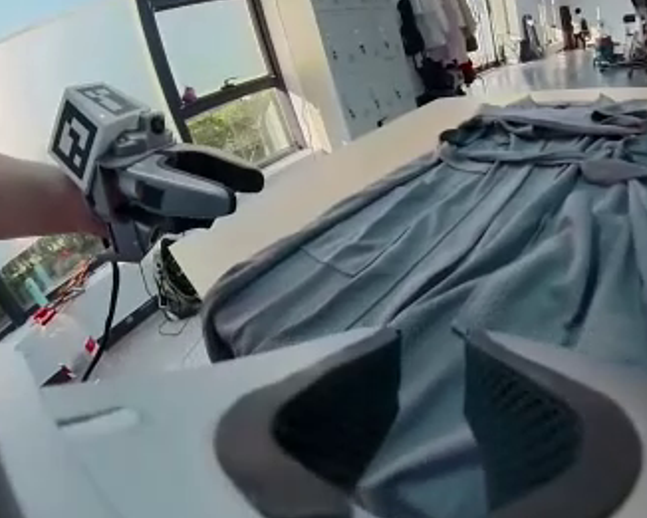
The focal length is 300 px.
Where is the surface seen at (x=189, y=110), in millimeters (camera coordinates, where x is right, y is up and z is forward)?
(-1057, 1029, 2108)

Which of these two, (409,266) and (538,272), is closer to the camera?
(538,272)

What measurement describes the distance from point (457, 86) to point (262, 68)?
7.161 feet

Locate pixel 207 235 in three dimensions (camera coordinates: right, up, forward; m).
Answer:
(-0.220, 0.039, 0.589)

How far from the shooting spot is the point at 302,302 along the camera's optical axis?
318 mm

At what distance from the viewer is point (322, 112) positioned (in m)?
2.227

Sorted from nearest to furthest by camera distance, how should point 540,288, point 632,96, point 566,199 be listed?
1. point 540,288
2. point 566,199
3. point 632,96

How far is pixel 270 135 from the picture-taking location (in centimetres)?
262.8

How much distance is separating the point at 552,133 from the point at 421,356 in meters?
0.446

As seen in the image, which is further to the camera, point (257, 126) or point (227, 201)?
point (257, 126)

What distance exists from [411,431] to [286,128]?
2839 mm

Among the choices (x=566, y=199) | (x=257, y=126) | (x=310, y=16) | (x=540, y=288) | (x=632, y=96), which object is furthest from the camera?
(x=257, y=126)

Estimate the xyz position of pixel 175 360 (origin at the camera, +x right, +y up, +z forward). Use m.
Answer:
(-0.791, -0.543, 1.647)

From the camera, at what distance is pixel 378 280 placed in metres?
0.290

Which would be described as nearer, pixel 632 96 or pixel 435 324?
pixel 435 324

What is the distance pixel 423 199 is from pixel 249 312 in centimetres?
25.1

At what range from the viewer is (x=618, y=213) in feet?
0.611

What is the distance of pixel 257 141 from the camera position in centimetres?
256.9

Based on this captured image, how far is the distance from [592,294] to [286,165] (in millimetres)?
2464

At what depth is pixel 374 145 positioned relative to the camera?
68.8cm

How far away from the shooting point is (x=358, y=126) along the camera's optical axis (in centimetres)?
214.7

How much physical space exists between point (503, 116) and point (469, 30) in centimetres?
350.1

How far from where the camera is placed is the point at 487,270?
0.751 ft
